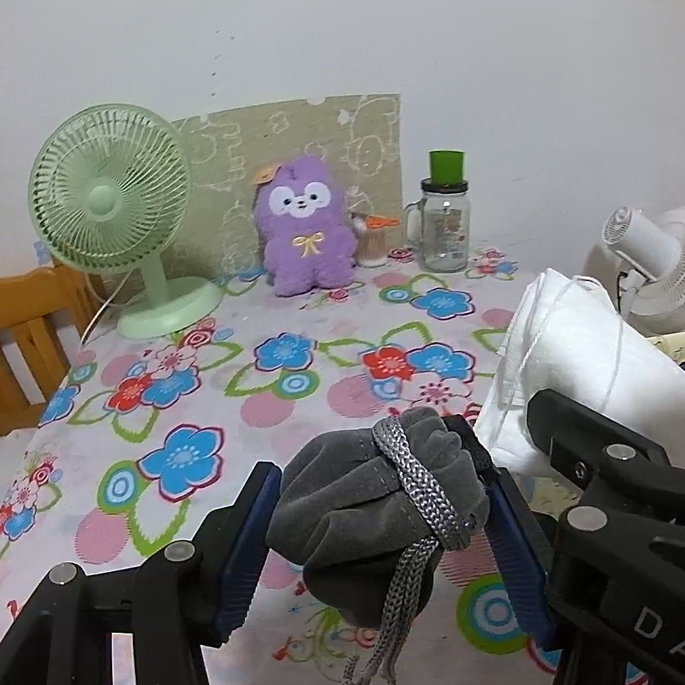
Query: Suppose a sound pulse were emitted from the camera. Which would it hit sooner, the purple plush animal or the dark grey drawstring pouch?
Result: the dark grey drawstring pouch
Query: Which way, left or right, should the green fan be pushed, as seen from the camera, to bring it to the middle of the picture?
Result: right
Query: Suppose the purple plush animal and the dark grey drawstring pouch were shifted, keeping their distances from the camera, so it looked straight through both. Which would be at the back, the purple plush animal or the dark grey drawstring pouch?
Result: the purple plush animal
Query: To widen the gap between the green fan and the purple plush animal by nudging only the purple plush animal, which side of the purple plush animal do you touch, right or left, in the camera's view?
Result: left
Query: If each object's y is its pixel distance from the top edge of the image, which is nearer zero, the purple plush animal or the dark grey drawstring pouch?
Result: the purple plush animal
